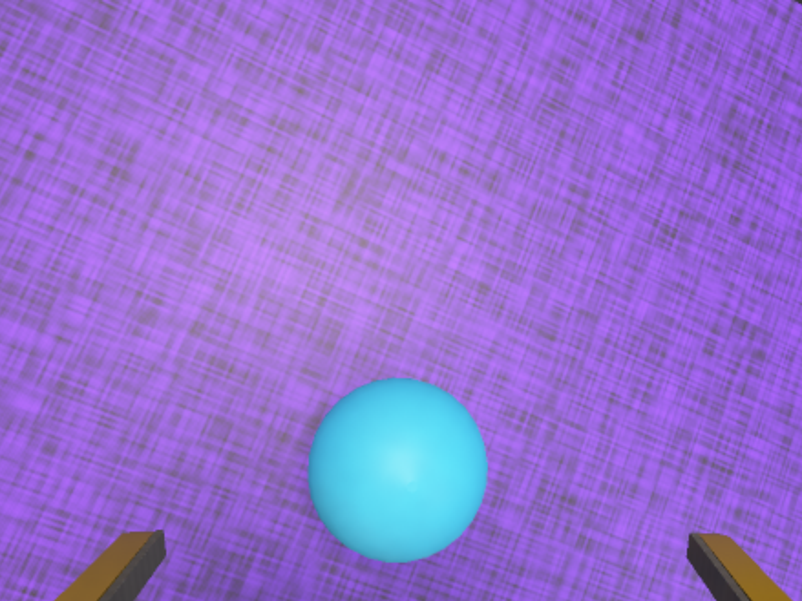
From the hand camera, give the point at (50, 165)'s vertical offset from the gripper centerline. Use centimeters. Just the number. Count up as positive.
7.6
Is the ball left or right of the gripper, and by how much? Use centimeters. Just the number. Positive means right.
-1.0
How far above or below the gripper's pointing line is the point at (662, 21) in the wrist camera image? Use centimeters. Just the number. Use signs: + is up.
14.7
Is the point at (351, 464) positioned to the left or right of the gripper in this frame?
left
